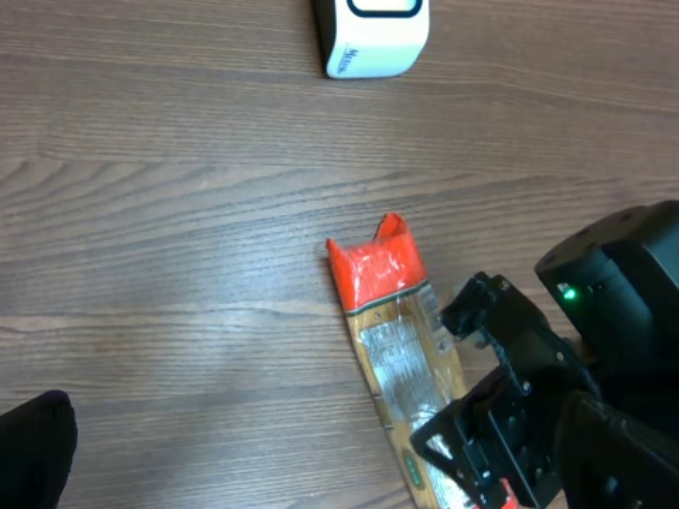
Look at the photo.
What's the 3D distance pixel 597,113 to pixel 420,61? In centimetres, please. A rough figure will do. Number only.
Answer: 23
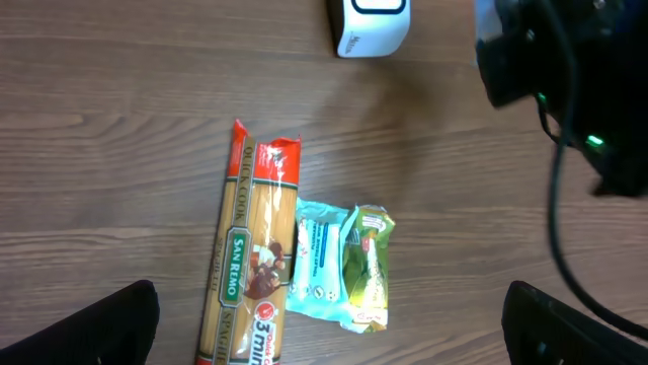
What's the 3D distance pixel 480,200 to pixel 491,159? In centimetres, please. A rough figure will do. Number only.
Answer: 7
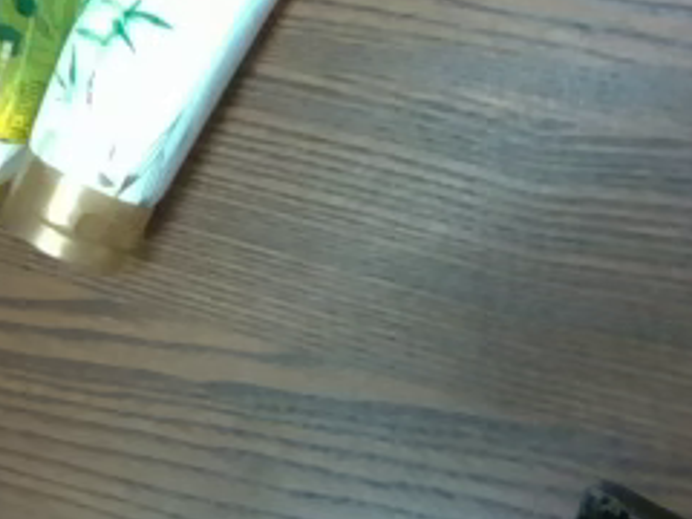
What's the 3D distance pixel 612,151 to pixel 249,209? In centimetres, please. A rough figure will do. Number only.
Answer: 11
